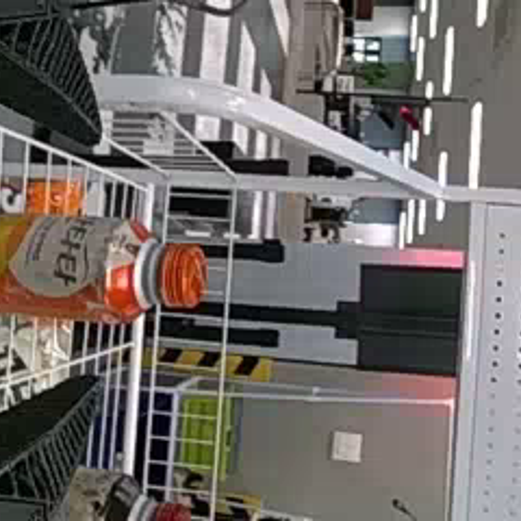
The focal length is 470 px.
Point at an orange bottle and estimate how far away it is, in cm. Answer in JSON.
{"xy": [77, 268], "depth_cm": 26.0}
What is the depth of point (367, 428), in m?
2.094
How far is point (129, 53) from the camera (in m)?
2.290
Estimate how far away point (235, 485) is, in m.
2.161
